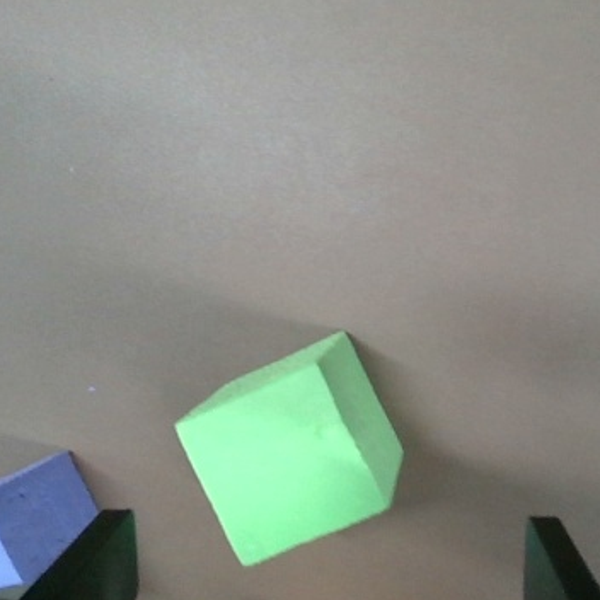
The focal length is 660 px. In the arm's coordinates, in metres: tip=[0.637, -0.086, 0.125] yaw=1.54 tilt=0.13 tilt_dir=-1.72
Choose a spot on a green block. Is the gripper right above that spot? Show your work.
Green block: pixel (292, 447)
Spot straight below the gripper: (371, 456)
Error right in the image: about -0.027 m
Error up in the image: about 0.005 m
Image right, in the arm's axes = (cos(yaw), sin(yaw)) = (cos(1.54), sin(1.54)) = (0.031, 1.000)
Image up, in the arm's axes = (-sin(yaw), cos(yaw)) = (-1.000, 0.031)
Move = error right * image right + error up * image up = -0.027 * (0.031, 1.000) + 0.005 * (-1.000, 0.031) = (-0.006, -0.027) m
New position = tip + move = (0.637, -0.086) + (-0.006, -0.027) = (0.631, -0.113) m
Distance to move = sqrt((-0.006)^2 + (-0.027)^2) = 0.028 m
Lined up (within 0.02 m)? 0.028 >= 0.02, so no
